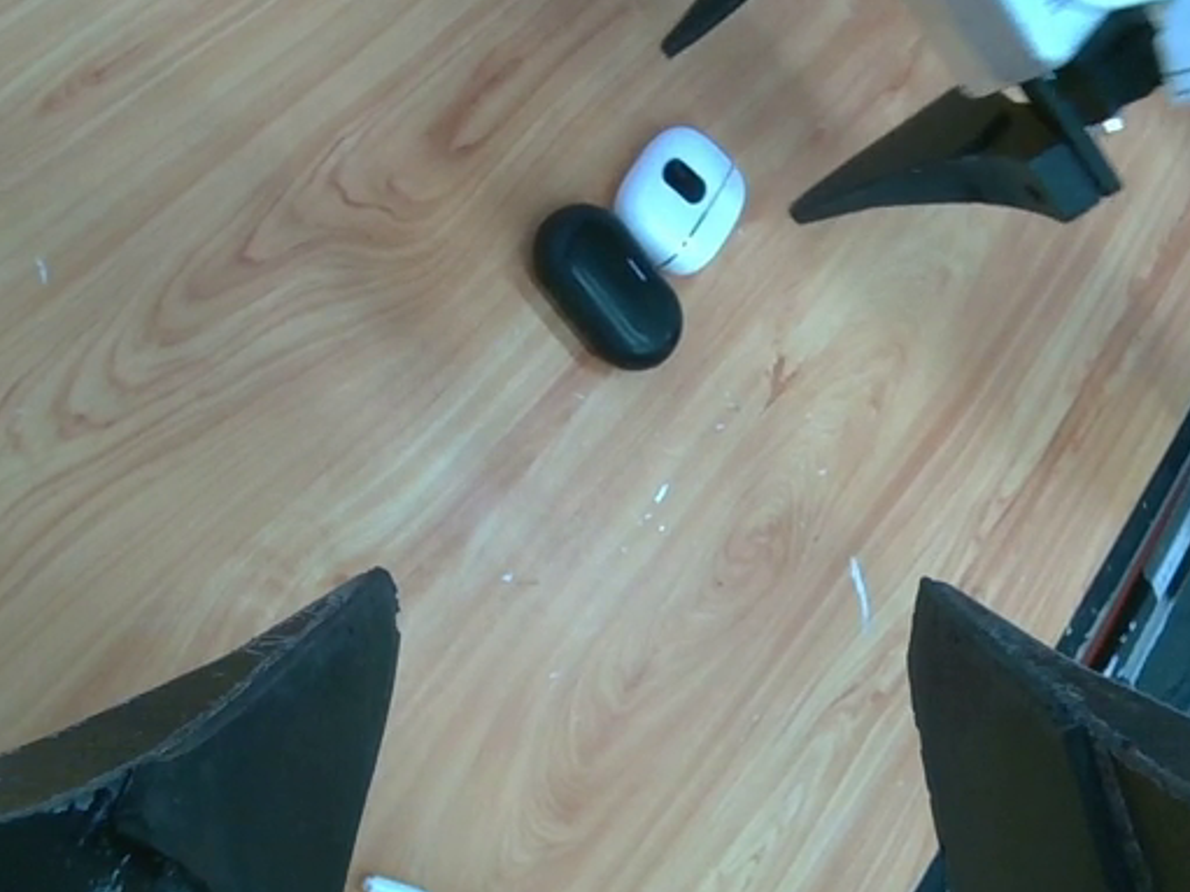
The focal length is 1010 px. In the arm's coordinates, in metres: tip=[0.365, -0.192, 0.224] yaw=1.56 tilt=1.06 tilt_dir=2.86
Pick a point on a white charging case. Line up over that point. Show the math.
White charging case: pixel (681, 201)
Going straight down, the gripper lands at: (371, 590)
Offset right in the picture ≈ 0.102 m
Offset up in the picture ≈ 0.147 m
Picture right, in the arm's axes = (cos(yaw), sin(yaw)) = (cos(1.56), sin(1.56)) = (0.011, 1.000)
Picture up, in the arm's axes = (-sin(yaw), cos(yaw)) = (-1.000, 0.011)
Move = offset right × picture right + offset up × picture up = 0.102 × (0.011, 1.000) + 0.147 × (-1.000, 0.011) = (-0.146, 0.104) m
Target = tip + move = (0.365, -0.192) + (-0.146, 0.104) = (0.219, -0.088) m
Distance to move = √((-0.146)² + 0.104²) = 0.179 m
Already lined up (within 0.02 m)? 0.179 ≥ 0.02, so no
